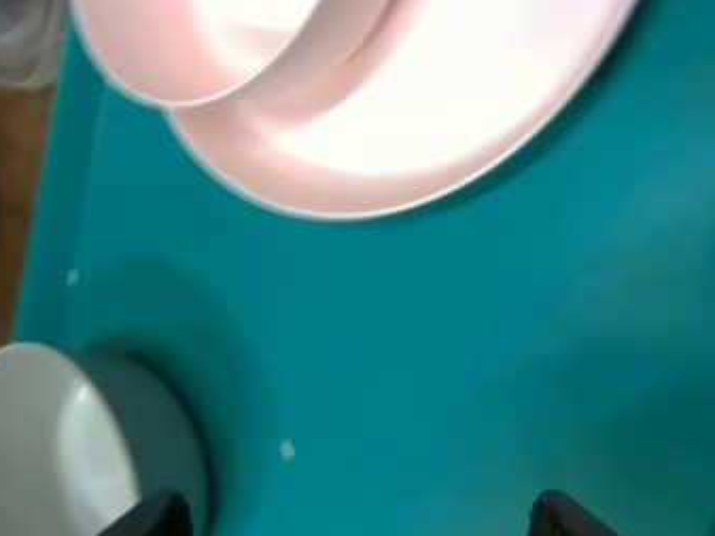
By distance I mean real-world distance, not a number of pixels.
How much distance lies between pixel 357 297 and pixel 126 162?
128 mm

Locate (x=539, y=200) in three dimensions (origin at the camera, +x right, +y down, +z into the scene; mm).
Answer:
(53, -20, 201)

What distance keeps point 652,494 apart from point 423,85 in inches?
5.32

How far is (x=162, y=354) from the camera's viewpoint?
286 millimetres

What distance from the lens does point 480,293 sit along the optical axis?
212mm

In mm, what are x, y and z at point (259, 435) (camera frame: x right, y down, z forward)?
(-37, 63, 259)

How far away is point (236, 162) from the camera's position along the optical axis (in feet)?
0.785

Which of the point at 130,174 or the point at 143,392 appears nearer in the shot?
the point at 143,392

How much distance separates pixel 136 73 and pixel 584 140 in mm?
143

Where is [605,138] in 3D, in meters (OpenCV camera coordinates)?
(0.069, -0.036, 0.191)

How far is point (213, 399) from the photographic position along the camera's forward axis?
0.271 metres

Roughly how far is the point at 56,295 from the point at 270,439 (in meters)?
0.133

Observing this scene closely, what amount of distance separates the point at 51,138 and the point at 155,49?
9.4cm

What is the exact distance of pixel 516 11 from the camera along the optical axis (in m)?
0.195

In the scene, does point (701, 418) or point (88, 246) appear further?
point (88, 246)

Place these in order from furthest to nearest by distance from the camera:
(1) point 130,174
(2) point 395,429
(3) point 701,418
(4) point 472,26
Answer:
(1) point 130,174, (2) point 395,429, (4) point 472,26, (3) point 701,418

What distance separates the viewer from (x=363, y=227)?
0.767 ft

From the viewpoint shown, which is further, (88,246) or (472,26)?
(88,246)

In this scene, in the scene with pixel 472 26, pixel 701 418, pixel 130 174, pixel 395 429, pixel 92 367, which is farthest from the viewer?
pixel 130 174

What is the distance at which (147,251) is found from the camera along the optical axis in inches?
11.41

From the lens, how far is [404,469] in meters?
0.226

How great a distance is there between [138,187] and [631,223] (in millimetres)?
198

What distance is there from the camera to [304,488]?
24.8cm
